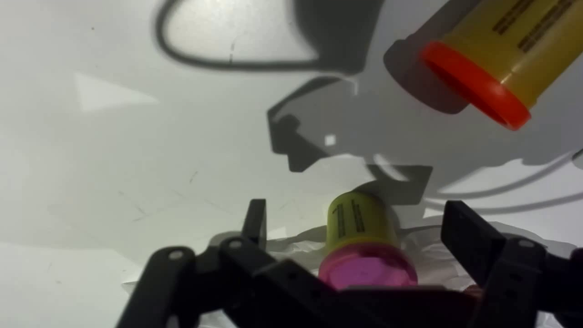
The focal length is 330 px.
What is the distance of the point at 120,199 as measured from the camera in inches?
8.87

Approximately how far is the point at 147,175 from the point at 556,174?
248mm

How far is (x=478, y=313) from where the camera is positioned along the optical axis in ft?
0.249

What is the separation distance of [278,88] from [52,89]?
12.4cm

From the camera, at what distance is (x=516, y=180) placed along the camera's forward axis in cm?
20.0

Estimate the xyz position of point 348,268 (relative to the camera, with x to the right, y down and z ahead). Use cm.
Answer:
(2.7, 5.2, 16.9)

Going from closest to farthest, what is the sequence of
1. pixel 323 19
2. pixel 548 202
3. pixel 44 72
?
1. pixel 323 19
2. pixel 44 72
3. pixel 548 202

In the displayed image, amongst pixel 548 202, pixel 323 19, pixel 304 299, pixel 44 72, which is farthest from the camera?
pixel 548 202

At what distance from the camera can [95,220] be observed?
0.239 metres

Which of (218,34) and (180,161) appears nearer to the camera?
(218,34)

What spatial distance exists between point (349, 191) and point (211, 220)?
97 mm

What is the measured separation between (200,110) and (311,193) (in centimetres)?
8.5

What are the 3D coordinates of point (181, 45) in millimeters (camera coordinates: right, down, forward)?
(-55, -59, 165)

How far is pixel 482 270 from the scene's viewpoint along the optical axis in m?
0.129

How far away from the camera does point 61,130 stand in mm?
197

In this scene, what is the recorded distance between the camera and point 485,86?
4.68 inches

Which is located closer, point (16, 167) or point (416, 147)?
point (416, 147)

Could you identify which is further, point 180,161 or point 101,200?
point 101,200

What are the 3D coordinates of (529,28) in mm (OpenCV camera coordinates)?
(80, -47, 114)

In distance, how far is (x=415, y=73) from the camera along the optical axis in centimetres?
16.6

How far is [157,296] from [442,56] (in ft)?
0.417

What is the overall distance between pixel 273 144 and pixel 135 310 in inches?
4.85

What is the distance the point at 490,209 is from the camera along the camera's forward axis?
0.214 meters
